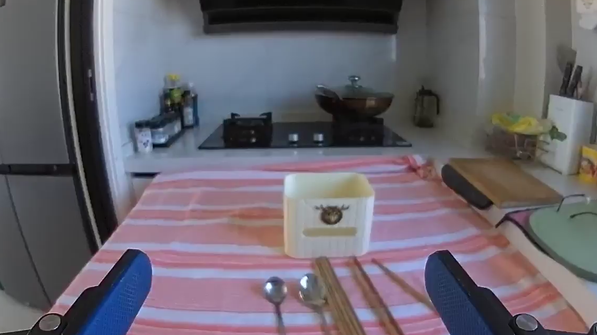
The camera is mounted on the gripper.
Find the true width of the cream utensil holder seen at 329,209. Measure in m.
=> 0.156 meters
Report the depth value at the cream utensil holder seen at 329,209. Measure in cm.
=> 54.8 centimeters
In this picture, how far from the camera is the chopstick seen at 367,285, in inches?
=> 19.6 inches
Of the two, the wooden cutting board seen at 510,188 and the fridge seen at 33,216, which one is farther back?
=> the fridge
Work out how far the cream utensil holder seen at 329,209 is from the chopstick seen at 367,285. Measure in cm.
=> 14.5 centimeters
